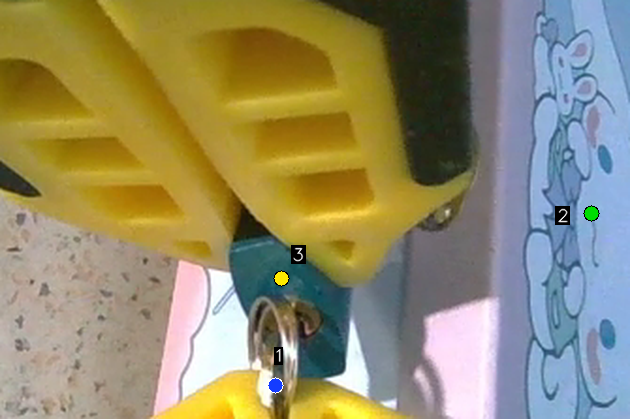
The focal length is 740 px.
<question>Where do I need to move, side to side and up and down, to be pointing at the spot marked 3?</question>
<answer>left: 0 millimetres, then up: 17 millimetres</answer>
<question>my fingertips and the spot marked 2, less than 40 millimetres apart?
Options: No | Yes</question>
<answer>No</answer>
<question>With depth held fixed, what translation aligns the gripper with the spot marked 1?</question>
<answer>left: 1 millimetre, then up: 9 millimetres</answer>
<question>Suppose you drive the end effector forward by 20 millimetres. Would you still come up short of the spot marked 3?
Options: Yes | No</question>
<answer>No</answer>
